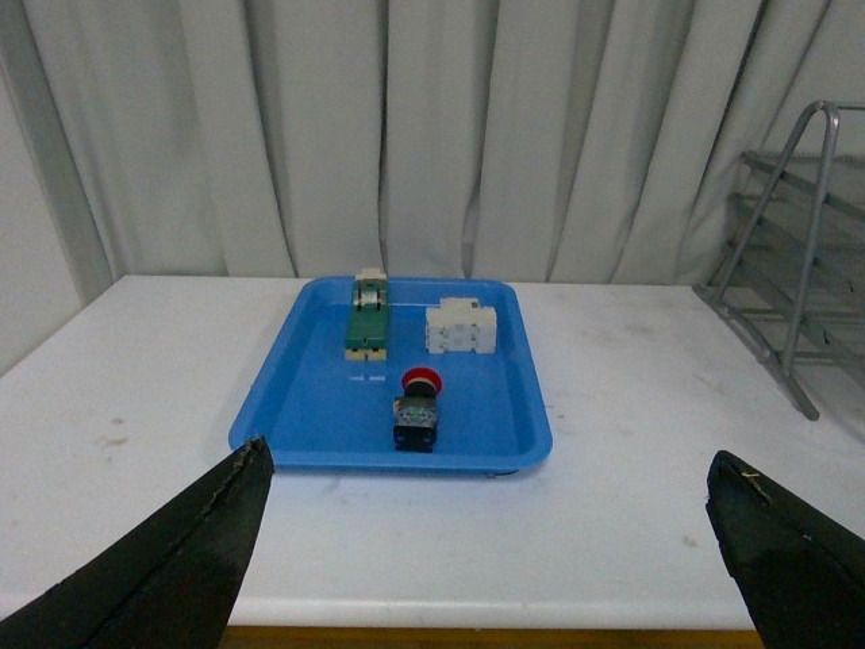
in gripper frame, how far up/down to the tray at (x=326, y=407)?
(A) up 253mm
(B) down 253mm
(B)
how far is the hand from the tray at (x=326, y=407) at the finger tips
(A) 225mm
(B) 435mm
(B)
